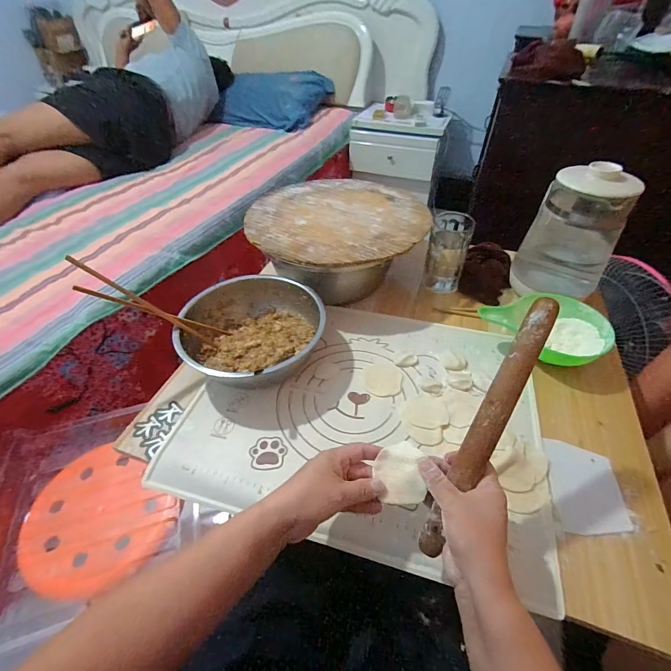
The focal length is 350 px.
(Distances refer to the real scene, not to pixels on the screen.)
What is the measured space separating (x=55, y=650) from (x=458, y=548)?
321 mm

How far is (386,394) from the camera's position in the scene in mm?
535

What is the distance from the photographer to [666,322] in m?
0.746

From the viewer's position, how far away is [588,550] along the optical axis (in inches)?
15.23

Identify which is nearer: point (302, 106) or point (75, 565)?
point (75, 565)

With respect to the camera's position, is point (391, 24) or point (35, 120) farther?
point (391, 24)

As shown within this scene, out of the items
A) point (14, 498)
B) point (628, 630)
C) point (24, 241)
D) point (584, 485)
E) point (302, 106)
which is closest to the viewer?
point (628, 630)

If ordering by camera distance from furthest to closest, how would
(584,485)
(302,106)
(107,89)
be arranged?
(302,106), (107,89), (584,485)

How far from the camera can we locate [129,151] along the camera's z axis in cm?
144.3

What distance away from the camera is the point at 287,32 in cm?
197.1

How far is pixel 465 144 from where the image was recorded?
1950 millimetres

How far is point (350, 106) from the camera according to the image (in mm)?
1867

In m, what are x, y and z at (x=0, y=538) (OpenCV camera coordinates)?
(-0.566, 0.344, 0.588)

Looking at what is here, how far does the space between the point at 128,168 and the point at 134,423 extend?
1.387m

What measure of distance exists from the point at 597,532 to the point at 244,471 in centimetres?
42.4

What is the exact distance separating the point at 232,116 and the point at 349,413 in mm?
1743

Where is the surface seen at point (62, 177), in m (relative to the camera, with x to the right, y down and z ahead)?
(-0.979, -0.566, 1.250)

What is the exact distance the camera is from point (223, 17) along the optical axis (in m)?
1.955

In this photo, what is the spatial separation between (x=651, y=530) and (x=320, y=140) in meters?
1.594

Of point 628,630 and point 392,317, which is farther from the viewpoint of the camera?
point 392,317

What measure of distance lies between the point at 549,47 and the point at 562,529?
95.0 cm

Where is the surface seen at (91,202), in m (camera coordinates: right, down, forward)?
(-0.786, -0.428, 1.124)

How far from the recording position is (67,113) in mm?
1248
